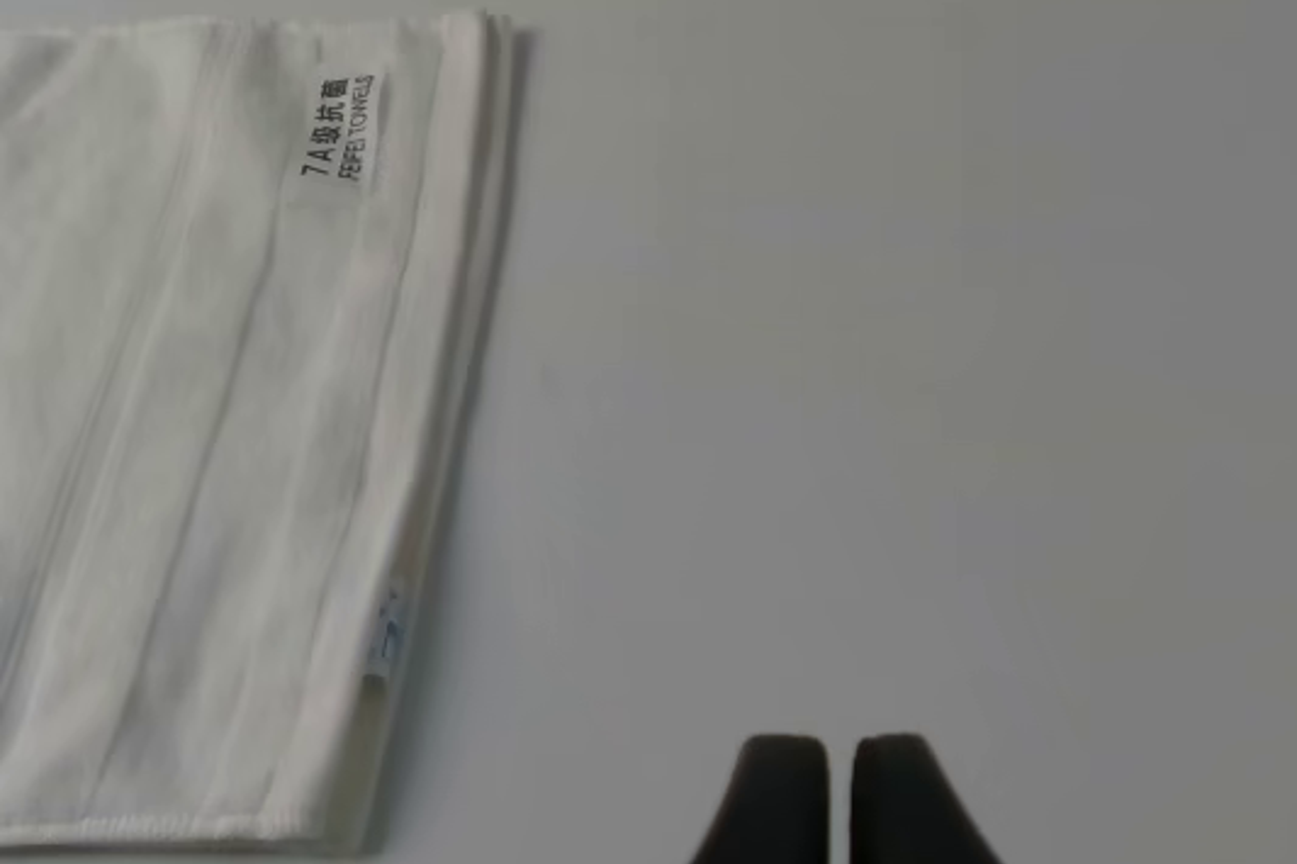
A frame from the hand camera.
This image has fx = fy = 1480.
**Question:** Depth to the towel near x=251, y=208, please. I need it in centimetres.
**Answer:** I'd say 51.0 cm.

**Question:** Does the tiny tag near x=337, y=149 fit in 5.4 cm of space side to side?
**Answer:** yes

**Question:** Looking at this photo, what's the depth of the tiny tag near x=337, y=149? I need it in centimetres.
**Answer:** I'd estimate 52.6 cm.

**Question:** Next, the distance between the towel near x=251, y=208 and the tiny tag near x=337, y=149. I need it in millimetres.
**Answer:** Just about 37 mm.

